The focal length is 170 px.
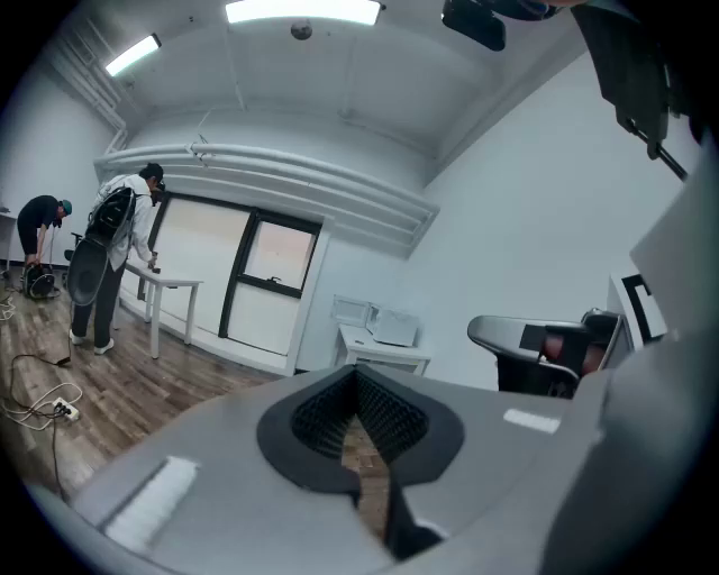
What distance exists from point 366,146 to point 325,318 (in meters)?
2.06

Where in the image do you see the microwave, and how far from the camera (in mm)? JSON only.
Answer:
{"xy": [397, 329], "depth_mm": 1186}

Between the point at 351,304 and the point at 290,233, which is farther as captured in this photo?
the point at 290,233

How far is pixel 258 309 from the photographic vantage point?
5.887 feet

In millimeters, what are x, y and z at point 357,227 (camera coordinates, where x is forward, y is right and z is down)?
(1801, -3, -644)

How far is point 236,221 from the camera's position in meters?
1.78

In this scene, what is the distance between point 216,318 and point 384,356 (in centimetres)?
199.5

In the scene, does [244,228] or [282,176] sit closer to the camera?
[282,176]

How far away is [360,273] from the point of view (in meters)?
1.79

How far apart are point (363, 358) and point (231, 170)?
2164mm

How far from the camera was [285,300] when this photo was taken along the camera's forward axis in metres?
1.85

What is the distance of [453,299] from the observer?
3.417 ft

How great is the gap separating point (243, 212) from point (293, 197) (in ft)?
2.47

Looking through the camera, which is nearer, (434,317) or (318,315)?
(434,317)

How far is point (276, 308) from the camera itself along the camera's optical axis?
183.0 centimetres

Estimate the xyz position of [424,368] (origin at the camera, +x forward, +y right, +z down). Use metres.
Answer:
(1.118, 0.478, 0.601)

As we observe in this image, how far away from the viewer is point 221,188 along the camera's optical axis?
151.9cm

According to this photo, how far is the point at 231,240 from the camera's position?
5.775 feet
